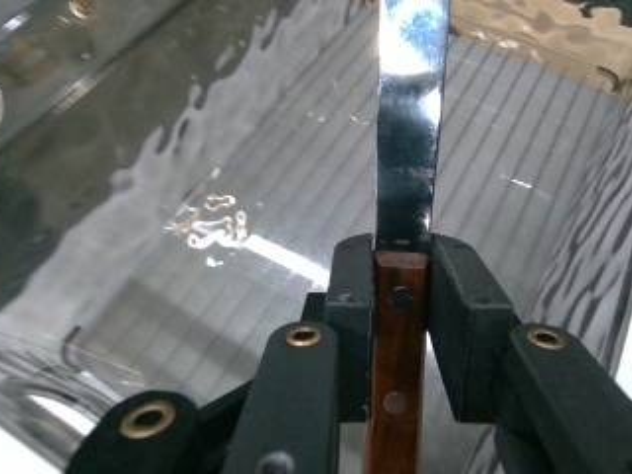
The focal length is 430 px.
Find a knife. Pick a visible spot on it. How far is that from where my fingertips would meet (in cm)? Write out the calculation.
Where the fingertips would meet: at (391, 270), depth ≈ 11.2 cm
Knife: at (413, 18), depth ≈ 8.0 cm
Ahead = object depth - fingertip depth = 8.0 - 11.2 = -3.2 cm
Right of the fingertips ≈ 0.2 cm
Down from the fingertips ≈ -4.9 cm
Distance = sqrt(ahead^2 + right^2 + down^2) = sqrt((-3.2)^2 + 0.2^2 + (-4.9)^2) = 5.9 cm
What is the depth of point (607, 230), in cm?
12.8
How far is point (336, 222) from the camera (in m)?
0.185
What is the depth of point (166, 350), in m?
0.161
